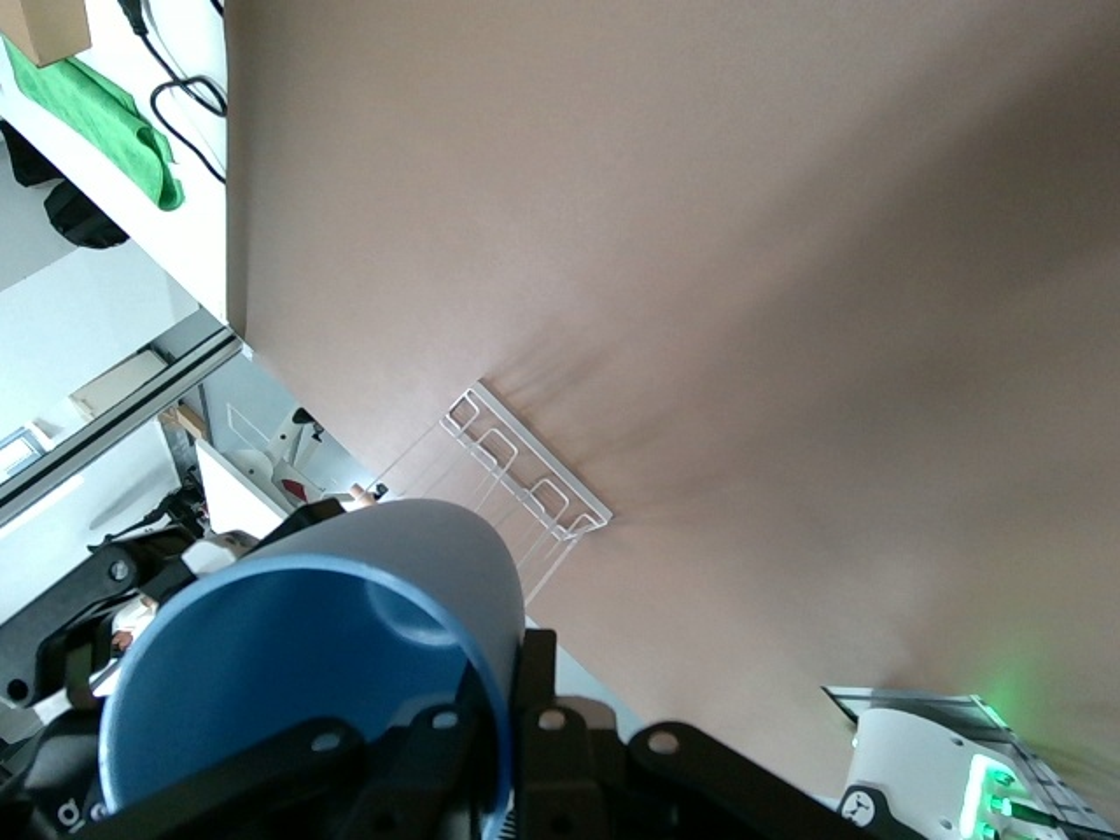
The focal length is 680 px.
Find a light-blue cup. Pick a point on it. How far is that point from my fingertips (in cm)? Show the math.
Where the fingertips would meet: at (519, 669), depth ≈ 16.4 cm
Light-blue cup: at (356, 620), depth ≈ 20.2 cm
Ahead = object depth - fingertip depth = 20.2 - 16.4 = 3.8 cm
Right of the fingertips ≈ -5.2 cm
Down from the fingertips ≈ -0.1 cm
Straight-line distance = √(ahead² + right² + down²) = √(3.8² + (-5.2)² + (-0.1)²) = 6.4 cm
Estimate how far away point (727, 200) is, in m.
0.43
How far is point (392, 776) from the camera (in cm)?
9.9
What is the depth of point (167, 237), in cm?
105.7
